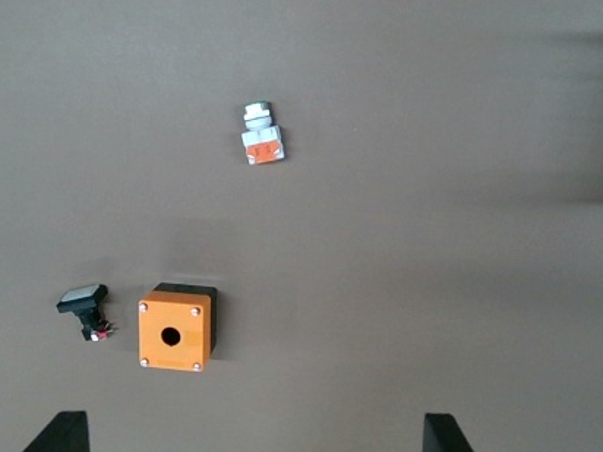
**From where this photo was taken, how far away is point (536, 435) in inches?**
25.8 inches

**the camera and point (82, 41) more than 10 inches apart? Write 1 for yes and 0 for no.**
1

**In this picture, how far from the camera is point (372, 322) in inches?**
25.5 inches

